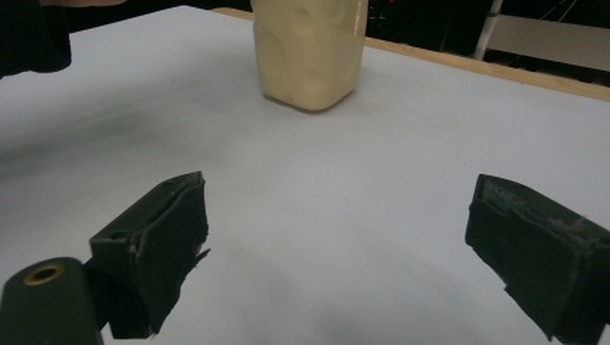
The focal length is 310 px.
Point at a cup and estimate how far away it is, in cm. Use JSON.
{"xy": [308, 30], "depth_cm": 24.0}
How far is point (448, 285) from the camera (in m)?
0.165
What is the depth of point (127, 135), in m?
0.273
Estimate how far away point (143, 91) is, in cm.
33.5
